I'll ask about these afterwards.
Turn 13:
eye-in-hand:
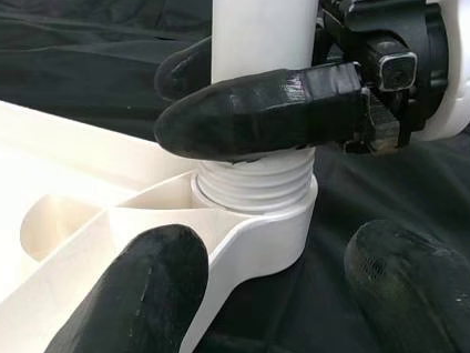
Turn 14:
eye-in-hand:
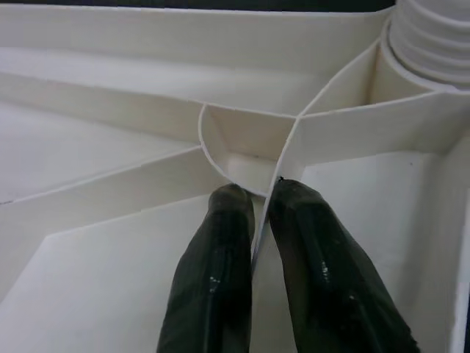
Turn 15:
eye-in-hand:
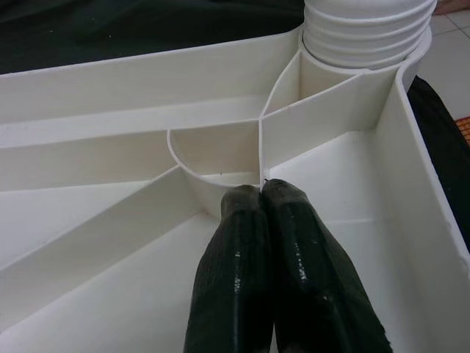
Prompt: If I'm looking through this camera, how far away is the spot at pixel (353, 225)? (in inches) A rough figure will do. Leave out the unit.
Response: 5

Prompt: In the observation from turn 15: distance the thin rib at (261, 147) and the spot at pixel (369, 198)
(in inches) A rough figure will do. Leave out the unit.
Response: 2

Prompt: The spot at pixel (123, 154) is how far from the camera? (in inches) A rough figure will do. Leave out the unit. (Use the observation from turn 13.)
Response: 10

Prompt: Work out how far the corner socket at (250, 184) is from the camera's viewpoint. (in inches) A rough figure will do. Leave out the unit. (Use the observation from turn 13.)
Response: 7

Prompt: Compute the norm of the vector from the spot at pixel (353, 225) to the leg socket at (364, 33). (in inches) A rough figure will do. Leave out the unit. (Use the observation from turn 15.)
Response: 3

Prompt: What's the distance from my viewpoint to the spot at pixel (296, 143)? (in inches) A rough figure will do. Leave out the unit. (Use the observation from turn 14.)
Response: 4

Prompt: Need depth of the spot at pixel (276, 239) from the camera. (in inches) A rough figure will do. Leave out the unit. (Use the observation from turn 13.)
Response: 8

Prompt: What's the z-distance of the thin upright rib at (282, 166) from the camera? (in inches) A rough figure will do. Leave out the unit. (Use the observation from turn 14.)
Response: 4

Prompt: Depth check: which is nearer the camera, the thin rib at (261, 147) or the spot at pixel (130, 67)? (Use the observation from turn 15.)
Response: thin rib at (261, 147)

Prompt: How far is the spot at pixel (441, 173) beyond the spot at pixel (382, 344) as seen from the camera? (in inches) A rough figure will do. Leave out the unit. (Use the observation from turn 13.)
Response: 9

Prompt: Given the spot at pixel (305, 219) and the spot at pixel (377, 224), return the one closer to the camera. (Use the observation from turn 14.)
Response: spot at pixel (305, 219)

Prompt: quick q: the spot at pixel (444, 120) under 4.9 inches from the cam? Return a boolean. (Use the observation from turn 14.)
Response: True

